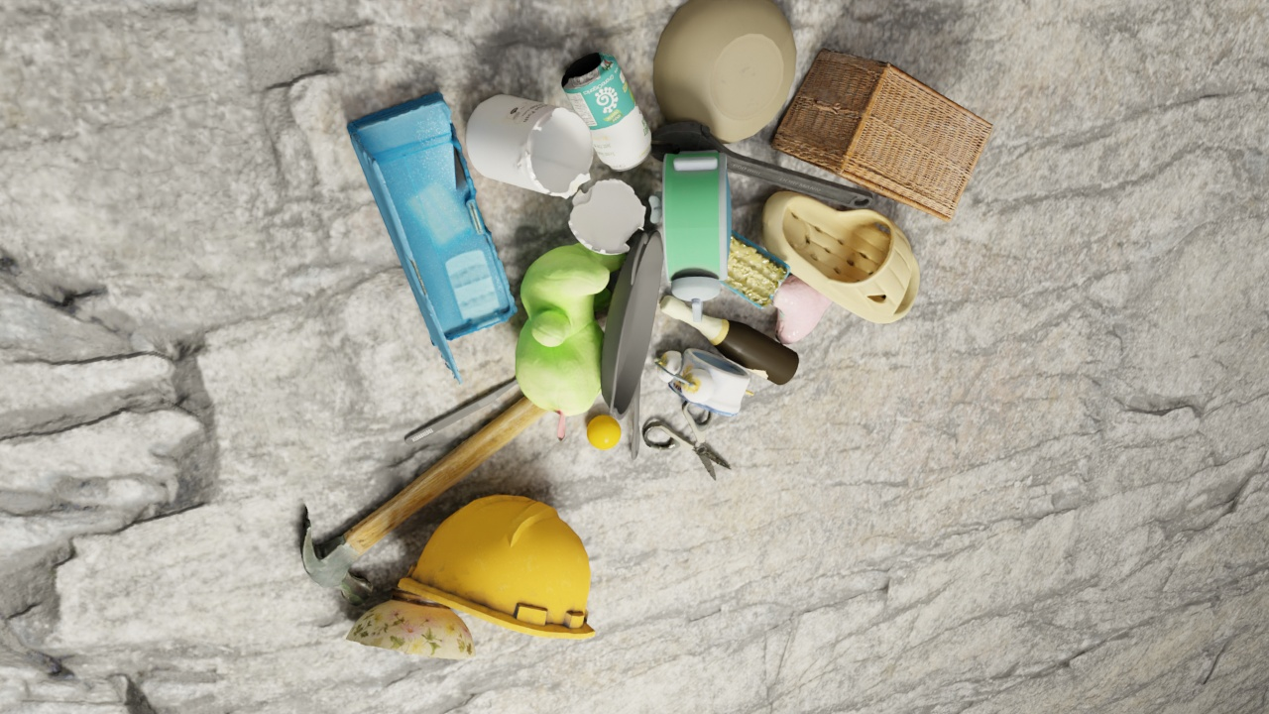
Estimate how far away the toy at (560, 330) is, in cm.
91.3
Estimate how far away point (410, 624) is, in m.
0.999
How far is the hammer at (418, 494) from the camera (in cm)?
98.6
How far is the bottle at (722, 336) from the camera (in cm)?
104.3
